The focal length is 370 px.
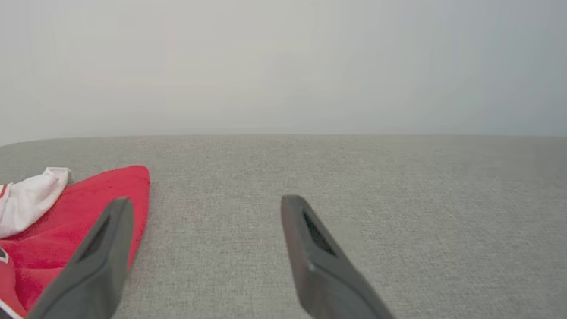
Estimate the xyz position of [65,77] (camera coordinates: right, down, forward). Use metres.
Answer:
(-0.340, -0.129, 0.530)

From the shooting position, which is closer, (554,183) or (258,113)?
(554,183)

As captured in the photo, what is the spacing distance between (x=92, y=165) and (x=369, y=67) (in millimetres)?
437

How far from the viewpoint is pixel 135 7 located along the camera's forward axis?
0.50 m

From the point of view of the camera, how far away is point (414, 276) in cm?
27.1

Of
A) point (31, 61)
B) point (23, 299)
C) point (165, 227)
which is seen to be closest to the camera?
point (23, 299)

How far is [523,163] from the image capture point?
407 millimetres

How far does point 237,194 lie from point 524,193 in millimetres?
249

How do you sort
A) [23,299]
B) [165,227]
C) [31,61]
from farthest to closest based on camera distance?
[31,61]
[165,227]
[23,299]

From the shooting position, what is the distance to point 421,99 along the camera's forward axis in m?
0.66

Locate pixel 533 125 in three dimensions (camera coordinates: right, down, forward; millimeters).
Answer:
(427, -60, 721)

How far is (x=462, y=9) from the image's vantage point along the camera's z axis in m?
0.59

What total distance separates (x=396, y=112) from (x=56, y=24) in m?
0.56

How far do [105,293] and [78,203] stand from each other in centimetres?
26.6

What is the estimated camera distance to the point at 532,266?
288 millimetres

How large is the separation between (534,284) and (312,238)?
0.25 meters

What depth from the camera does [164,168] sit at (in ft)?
1.22

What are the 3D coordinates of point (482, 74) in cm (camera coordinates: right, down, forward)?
(31.3, -13.6, 65.2)

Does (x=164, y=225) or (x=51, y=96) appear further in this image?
(x=51, y=96)

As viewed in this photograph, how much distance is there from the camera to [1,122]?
0.55 m

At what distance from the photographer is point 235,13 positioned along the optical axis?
531mm

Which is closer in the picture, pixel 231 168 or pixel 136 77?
pixel 231 168

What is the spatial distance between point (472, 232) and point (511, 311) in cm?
7.0
